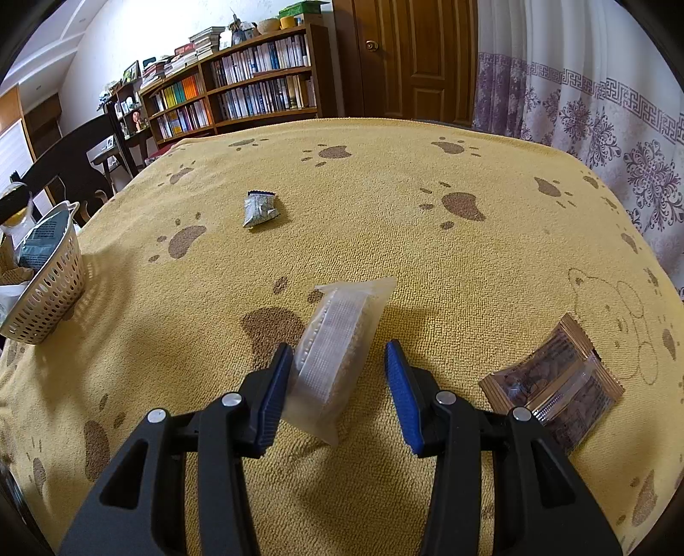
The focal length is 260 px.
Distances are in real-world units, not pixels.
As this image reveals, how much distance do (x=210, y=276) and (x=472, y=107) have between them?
5.220 feet

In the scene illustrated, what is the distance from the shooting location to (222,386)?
11.9cm

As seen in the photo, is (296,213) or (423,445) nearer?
(423,445)

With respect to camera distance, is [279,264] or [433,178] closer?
[279,264]

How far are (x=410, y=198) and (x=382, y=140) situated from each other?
0.148 metres

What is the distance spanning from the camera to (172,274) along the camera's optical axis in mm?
179

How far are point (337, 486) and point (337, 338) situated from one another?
0.066m

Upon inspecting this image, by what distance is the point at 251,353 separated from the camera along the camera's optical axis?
0.131 m

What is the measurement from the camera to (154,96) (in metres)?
1.369

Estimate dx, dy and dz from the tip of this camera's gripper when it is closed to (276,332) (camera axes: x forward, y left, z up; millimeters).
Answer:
(9, 36, 9)

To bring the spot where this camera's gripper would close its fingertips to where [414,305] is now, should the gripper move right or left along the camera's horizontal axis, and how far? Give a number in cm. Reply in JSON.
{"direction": "right", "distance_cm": 4.0}

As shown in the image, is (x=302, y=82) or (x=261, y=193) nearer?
(x=261, y=193)

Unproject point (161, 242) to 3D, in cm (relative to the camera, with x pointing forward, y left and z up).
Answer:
(21.0, 17.2, 3.8)

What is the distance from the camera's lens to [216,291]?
16.2cm

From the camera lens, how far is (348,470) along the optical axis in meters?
0.090

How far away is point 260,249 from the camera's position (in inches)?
7.24

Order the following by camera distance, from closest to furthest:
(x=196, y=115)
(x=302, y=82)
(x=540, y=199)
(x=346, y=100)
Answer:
(x=540, y=199) < (x=302, y=82) < (x=346, y=100) < (x=196, y=115)

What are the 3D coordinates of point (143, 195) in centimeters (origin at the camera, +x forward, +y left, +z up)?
(28.8, 28.5, 12.5)

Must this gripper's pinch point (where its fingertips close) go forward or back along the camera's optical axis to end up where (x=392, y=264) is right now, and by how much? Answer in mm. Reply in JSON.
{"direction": "forward", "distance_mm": 33}

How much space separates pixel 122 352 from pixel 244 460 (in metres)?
0.122

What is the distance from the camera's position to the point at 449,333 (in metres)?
0.127

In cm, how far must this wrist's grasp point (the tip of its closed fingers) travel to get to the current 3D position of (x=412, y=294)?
5.2

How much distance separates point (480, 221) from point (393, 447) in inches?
6.73

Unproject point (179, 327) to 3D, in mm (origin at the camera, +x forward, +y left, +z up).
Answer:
(146, 104, -29)

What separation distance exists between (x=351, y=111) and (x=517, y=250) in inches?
62.67

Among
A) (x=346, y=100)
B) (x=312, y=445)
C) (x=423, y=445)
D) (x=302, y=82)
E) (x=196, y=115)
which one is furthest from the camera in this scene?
(x=196, y=115)

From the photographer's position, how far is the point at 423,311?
138mm
